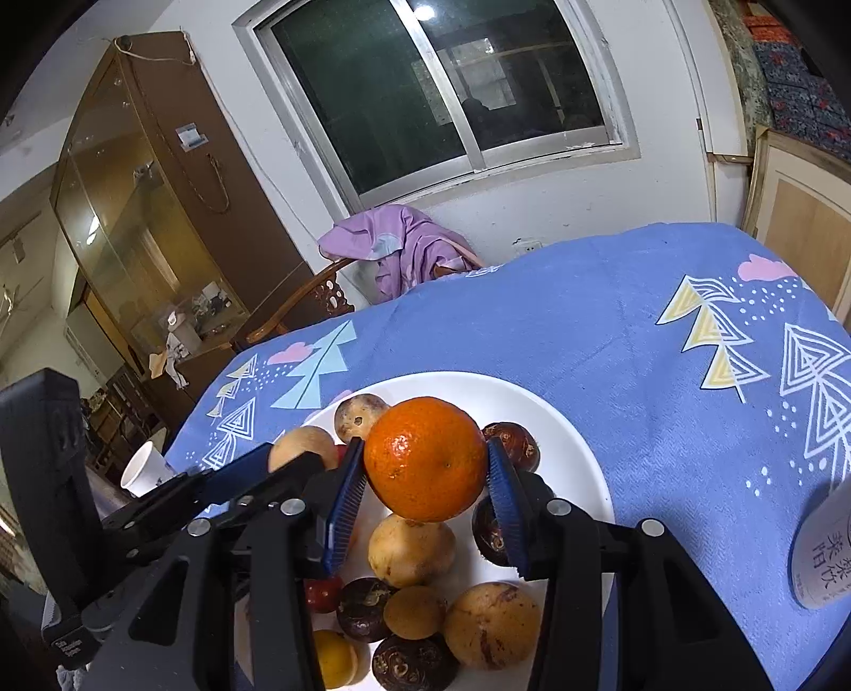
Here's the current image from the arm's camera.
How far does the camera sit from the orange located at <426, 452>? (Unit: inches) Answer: Approximately 3.9 inches
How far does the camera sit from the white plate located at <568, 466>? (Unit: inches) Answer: Approximately 6.2 inches
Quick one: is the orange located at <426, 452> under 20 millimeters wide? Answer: Nope
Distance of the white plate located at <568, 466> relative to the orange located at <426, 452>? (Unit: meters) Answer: Approximately 0.098 meters
